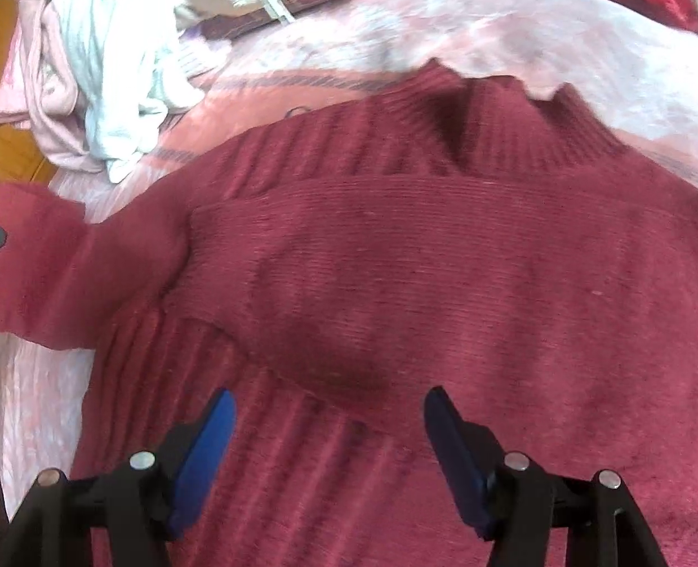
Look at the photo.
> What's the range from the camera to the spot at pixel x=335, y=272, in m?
0.177 m
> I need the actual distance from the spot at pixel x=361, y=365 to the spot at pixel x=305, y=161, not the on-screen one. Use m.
0.133 m
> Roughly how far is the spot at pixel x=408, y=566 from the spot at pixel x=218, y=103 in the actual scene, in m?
0.411 m
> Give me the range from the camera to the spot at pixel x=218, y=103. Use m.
0.314 m
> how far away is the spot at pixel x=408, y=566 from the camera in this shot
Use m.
0.114 m
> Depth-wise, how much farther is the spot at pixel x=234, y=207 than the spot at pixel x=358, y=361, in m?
0.058 m
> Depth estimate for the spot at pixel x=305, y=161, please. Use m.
0.212 m
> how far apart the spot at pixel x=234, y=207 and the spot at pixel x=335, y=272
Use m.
0.090 m
